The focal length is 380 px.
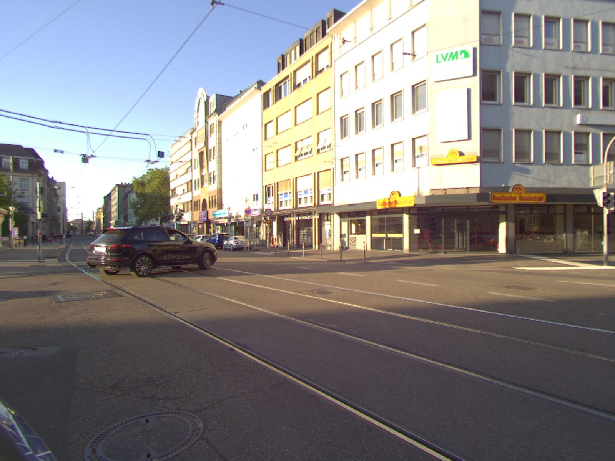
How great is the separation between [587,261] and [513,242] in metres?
3.45

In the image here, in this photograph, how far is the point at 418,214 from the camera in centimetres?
2238

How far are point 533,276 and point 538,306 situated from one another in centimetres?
634

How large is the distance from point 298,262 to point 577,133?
17.1 meters

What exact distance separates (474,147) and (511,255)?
5.95 meters

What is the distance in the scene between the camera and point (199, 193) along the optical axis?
59.2m

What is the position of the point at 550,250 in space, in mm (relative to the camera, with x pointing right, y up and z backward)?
(13328, -1086, -20739)

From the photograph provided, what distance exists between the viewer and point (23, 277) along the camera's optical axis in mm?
14499

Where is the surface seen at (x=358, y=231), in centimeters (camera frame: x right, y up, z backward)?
(374, -3, -2766)

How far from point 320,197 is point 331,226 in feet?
10.7

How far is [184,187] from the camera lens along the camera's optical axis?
66.9 m

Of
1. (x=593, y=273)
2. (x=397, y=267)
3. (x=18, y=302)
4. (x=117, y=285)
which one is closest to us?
(x=18, y=302)

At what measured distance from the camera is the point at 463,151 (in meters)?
20.3

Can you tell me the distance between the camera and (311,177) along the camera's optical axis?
32305 mm

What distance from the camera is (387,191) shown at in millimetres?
24044

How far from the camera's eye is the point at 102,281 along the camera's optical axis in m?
12.8

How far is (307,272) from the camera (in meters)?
14.6

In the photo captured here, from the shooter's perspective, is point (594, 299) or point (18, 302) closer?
point (594, 299)

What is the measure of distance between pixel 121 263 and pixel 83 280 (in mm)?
1937

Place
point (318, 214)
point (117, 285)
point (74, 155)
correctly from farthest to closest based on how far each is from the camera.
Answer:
1. point (318, 214)
2. point (74, 155)
3. point (117, 285)

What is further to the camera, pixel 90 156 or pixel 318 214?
pixel 318 214

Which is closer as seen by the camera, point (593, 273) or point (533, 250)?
point (593, 273)

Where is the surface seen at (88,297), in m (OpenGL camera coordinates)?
(-5.19, -1.55, -9.23)
